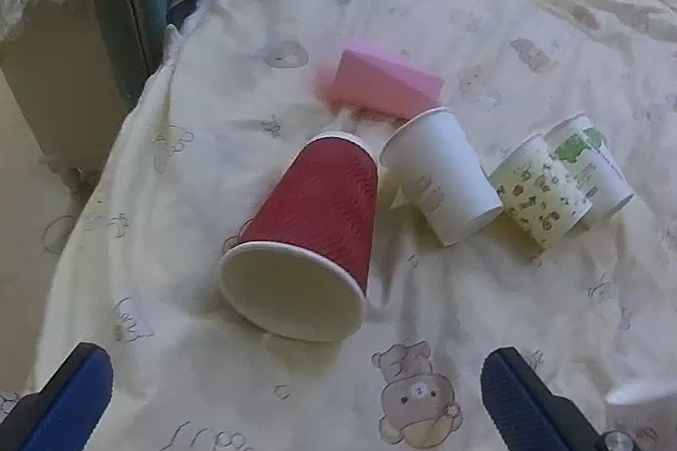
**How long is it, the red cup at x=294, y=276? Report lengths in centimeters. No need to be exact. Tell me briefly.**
About 13 centimeters, I think.

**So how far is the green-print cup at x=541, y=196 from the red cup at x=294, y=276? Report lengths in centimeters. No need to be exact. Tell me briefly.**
Roughly 19 centimeters.

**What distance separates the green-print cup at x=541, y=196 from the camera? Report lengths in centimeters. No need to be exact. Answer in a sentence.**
The depth is 28 centimeters.

